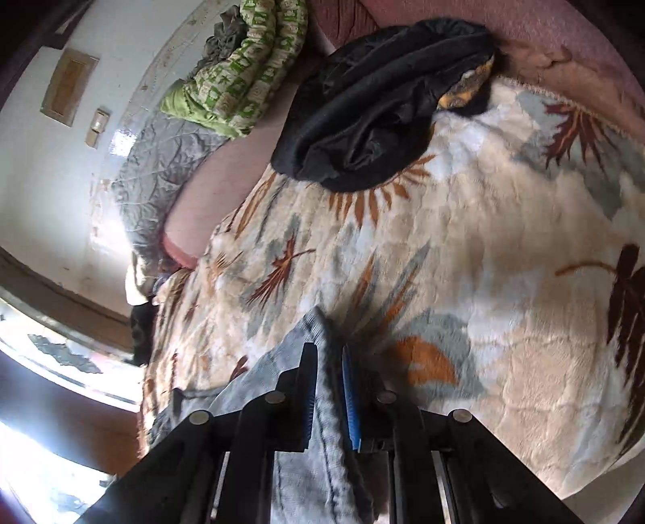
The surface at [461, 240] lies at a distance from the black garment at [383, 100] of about one hundred seventy-nine millimetres.
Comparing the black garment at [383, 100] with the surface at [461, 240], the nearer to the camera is the surface at [461, 240].
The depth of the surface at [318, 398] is one hundred forty-two millimetres.
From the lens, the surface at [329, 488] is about one hundred three millimetres away.
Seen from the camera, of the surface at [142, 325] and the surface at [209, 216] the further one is the surface at [142, 325].
